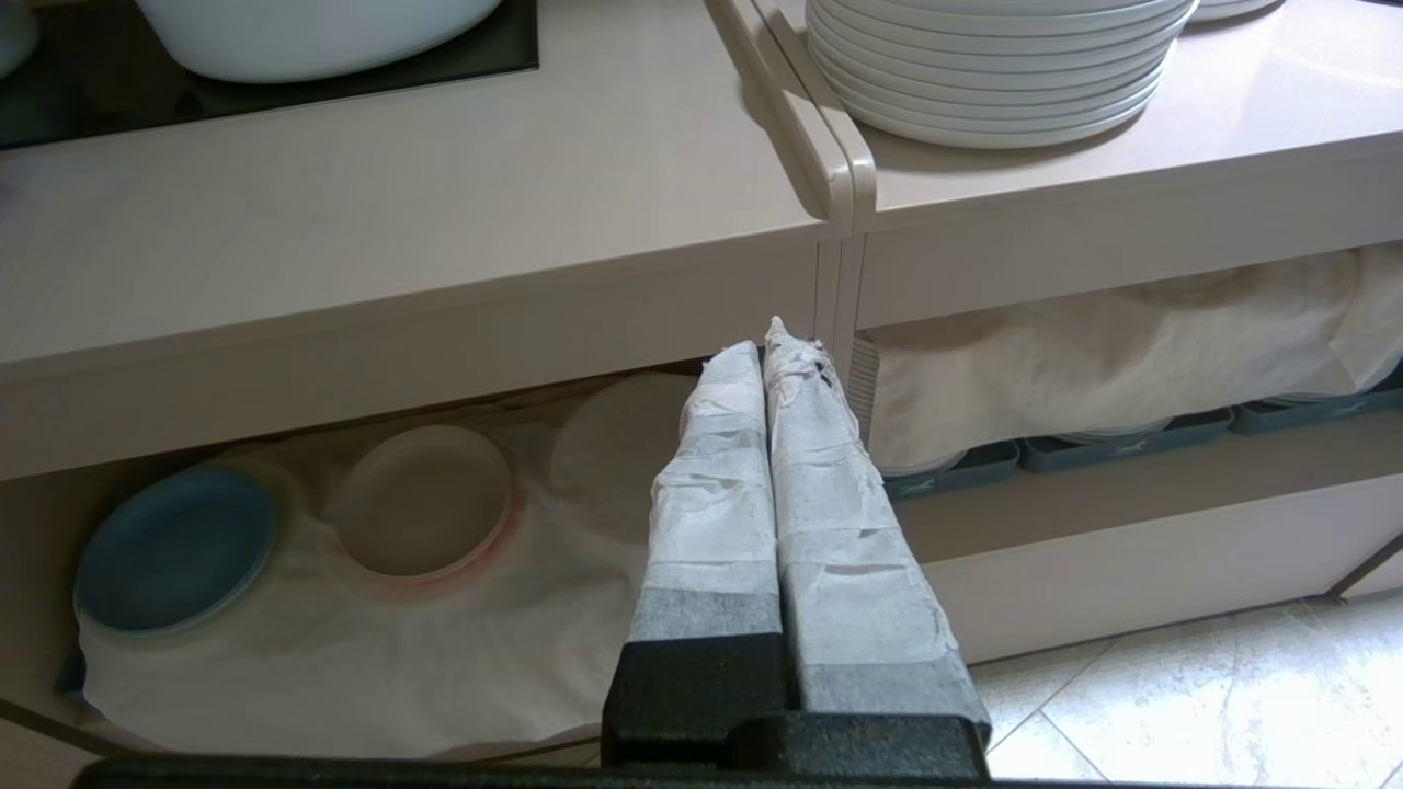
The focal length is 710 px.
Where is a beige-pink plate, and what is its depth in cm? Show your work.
Pixel: (421, 503)
Endpoints: (348, 552), (502, 450)
Span in pixels = √((502 - 348)² + (552 - 450)²) = 185 px
Actual span ≈ 19.3 cm
Depth = focal length × actual span / span in pixels = 710 × 19.3 / 185 = 74.1 cm
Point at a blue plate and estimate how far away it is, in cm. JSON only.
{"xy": [174, 552], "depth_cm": 77.6}
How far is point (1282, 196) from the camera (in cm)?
45.7
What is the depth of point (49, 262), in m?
0.44
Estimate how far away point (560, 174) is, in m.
0.46
